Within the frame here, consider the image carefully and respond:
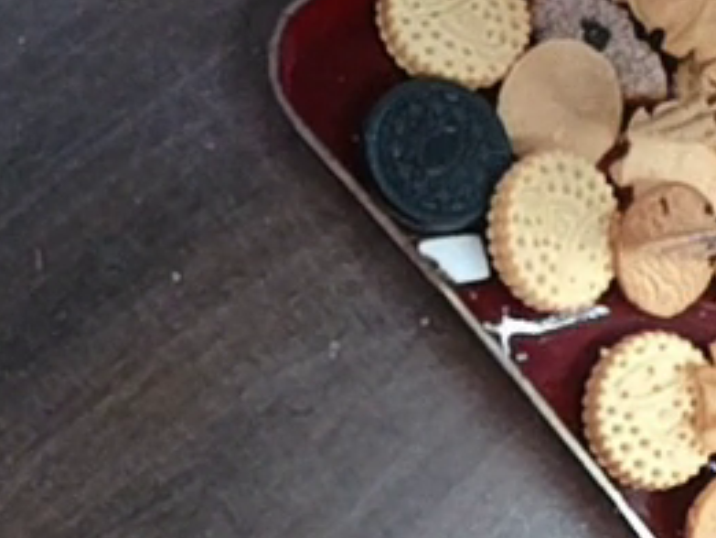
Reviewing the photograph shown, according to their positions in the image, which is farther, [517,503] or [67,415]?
[517,503]

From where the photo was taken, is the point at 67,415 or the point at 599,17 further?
the point at 599,17

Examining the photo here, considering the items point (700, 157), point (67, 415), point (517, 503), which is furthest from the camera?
point (700, 157)

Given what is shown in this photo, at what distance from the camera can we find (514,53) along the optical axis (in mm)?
283

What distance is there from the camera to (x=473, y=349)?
0.905ft

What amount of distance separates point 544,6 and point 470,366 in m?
0.119

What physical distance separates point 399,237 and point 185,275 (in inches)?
2.43

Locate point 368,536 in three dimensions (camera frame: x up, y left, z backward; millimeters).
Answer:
(-77, -4, -258)

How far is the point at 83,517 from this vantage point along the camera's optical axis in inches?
9.48

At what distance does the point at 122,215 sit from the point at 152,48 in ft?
0.177

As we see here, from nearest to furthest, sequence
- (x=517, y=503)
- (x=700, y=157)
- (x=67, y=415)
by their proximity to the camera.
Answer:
1. (x=67, y=415)
2. (x=517, y=503)
3. (x=700, y=157)

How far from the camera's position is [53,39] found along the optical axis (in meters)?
0.267

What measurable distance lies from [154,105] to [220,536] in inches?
5.02

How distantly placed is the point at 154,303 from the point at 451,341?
0.088 m

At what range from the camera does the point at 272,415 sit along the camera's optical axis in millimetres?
258

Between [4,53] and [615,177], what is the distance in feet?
0.626

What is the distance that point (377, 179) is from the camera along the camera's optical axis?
0.264 meters

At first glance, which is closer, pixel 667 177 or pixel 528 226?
pixel 528 226

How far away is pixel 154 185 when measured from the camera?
0.264m

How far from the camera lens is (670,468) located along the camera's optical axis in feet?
0.876

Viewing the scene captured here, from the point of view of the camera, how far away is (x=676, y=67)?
1.000ft

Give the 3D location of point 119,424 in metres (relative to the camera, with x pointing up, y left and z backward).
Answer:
(-0.042, 0.066, -0.248)

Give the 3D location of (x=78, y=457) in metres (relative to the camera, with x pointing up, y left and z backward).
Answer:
(-0.051, 0.078, -0.244)
